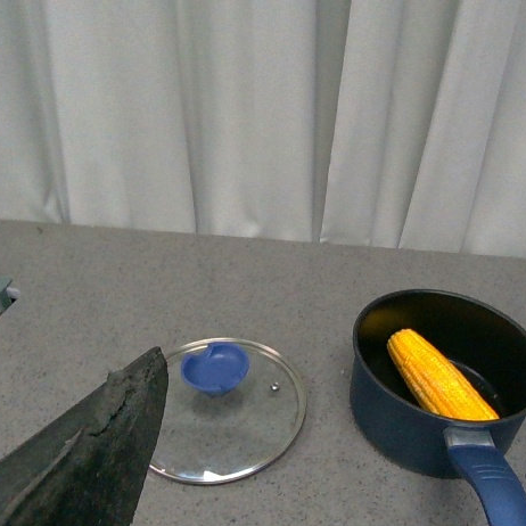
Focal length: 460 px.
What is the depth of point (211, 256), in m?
0.670
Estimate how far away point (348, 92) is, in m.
0.578
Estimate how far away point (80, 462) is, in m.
0.067
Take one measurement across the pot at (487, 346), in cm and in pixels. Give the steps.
Actual size ≈ 14.4 cm
Edges: (354, 418), (525, 417)
Size in pixels = √((525 − 354)² + (418 − 417)²) = 171 px
